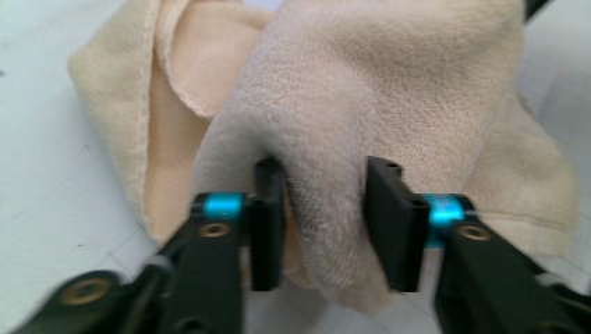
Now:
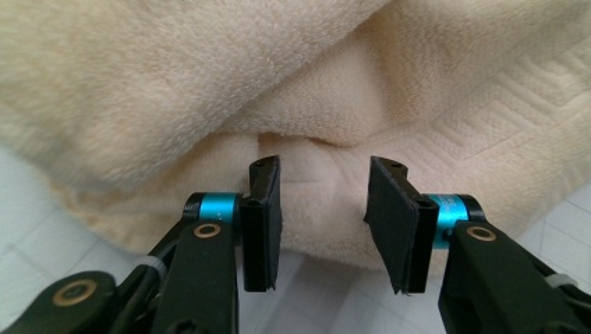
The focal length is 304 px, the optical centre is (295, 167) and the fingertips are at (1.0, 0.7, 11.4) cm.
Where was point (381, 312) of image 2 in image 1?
[365, 322]
